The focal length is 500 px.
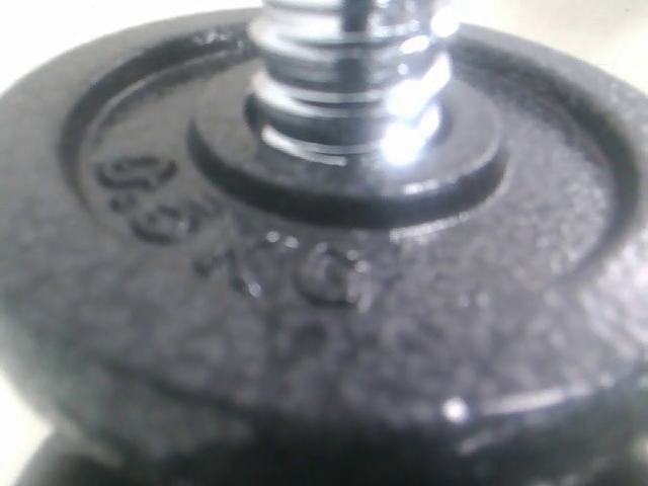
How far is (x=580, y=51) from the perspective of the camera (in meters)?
0.20

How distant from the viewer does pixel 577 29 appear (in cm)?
19.9

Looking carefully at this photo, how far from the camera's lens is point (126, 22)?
23.3cm

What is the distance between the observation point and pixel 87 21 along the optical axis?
0.791ft
